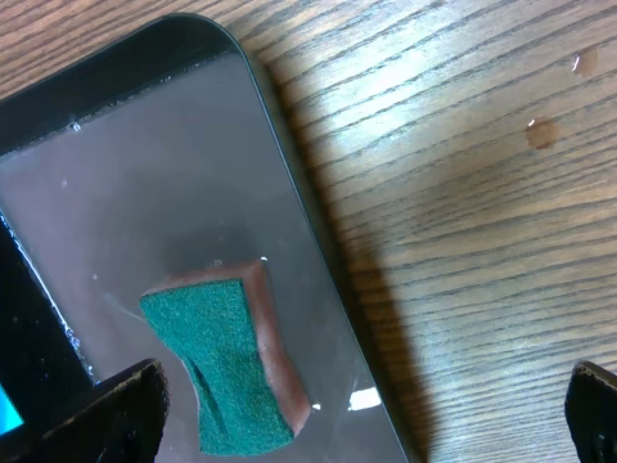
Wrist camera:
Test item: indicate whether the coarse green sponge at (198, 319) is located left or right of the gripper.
Left, as far as I can tell.

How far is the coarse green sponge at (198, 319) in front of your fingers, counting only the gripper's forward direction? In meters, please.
About 0.086 meters along the axis.

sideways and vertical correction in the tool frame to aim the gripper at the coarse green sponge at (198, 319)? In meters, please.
Shift 0.078 meters left and 0.047 meters down.

